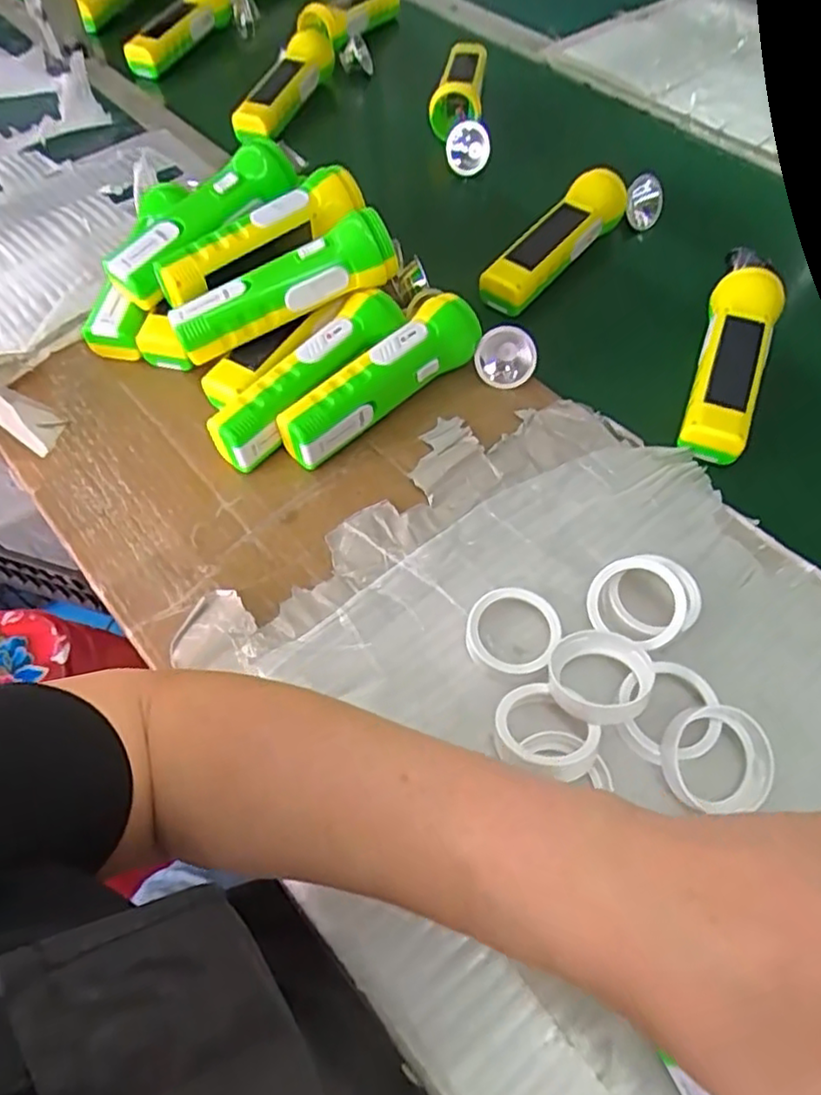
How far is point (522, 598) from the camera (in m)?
0.36
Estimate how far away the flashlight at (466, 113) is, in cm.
60.0
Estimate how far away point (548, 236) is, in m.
0.49
